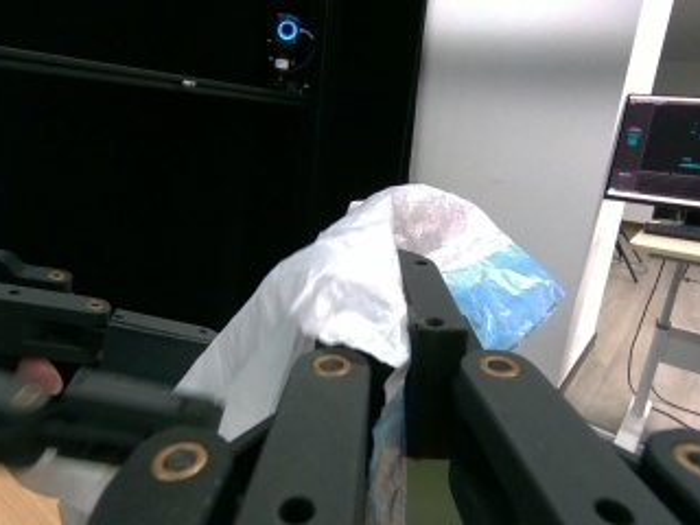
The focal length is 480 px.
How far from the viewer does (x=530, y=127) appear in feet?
5.60

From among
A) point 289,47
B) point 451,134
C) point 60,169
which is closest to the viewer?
point 60,169

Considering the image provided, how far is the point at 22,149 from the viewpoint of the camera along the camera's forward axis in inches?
43.11

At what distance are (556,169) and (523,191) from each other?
13.4 cm

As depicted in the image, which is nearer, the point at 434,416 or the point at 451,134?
the point at 434,416

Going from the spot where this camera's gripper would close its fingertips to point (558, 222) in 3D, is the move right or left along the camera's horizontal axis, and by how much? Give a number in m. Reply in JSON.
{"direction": "right", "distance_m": 0.746}

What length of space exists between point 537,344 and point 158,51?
1.63 metres

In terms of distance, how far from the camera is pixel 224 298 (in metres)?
1.65

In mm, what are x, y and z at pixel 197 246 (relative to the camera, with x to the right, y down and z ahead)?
(-492, -53, 1531)

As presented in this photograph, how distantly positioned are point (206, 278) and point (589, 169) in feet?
4.45

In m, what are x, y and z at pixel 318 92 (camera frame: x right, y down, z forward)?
(-0.105, -0.556, 1.557)

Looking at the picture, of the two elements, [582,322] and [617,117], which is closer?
[617,117]

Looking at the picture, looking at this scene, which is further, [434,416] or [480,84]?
[480,84]

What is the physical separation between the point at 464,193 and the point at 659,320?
81.8cm

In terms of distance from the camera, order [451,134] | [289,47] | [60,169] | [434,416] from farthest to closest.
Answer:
[451,134] → [289,47] → [60,169] → [434,416]

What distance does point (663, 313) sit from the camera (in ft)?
5.42

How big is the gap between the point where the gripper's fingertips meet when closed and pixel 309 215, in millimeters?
1594

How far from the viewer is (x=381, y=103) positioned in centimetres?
158.1

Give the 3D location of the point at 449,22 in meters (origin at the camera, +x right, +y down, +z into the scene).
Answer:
(0.372, -0.900, 1.781)

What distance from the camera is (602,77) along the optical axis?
1.56m

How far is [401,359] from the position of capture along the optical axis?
82 millimetres

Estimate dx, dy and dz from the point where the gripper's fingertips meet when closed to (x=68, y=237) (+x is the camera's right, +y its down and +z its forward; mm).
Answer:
(-747, -73, 1123)

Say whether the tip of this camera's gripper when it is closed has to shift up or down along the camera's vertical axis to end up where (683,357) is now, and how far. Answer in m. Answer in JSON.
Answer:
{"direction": "down", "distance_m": 0.325}

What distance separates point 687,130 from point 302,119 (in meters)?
1.25

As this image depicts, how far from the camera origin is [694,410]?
1904mm

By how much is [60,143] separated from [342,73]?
2.936ft

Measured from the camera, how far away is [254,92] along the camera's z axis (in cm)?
136.6
